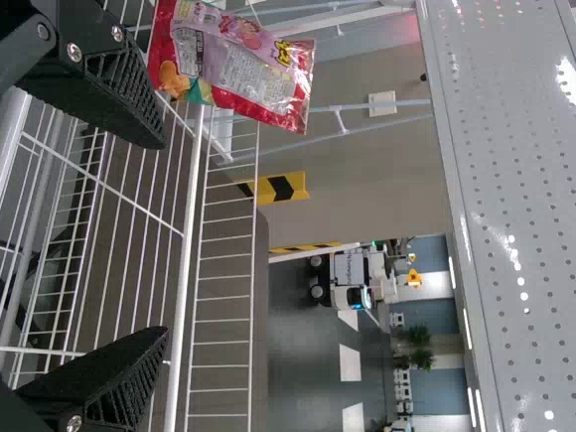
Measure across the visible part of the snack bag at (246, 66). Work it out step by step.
Real size ≈ 21.5 cm
Endpoints: (152, 39), (311, 85)
Size in the image = √((311 − 152)² + (85 − 39)²) = 166 px
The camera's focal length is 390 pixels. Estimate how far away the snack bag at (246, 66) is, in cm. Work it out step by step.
Distance = focal length × real size / size in the image = 390 × 21.5 / 166 = 50.5 cm
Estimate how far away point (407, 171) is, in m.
1.599
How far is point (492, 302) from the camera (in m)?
0.410
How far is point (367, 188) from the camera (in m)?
1.676
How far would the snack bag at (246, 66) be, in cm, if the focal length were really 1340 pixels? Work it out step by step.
Distance = focal length × real size / size in the image = 1340 × 21.5 / 166 = 173.6 cm
